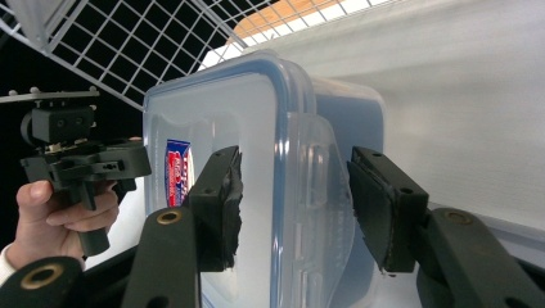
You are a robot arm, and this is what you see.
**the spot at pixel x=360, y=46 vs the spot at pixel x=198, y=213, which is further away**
Depth comparison of the spot at pixel x=360, y=46 and the spot at pixel x=198, y=213: the farther is the spot at pixel x=360, y=46.

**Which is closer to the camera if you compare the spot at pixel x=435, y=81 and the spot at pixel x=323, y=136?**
Between the spot at pixel x=323, y=136 and the spot at pixel x=435, y=81, the nearer to the camera turns out to be the spot at pixel x=323, y=136.

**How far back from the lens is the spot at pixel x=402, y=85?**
From the look of it, the spot at pixel x=402, y=85 is 17.8 centimeters from the camera.

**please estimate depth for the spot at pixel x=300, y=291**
The depth of the spot at pixel x=300, y=291 is 8.6 centimeters.

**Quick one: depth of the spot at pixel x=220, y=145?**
The camera sees the spot at pixel x=220, y=145 at a depth of 14.2 centimeters.

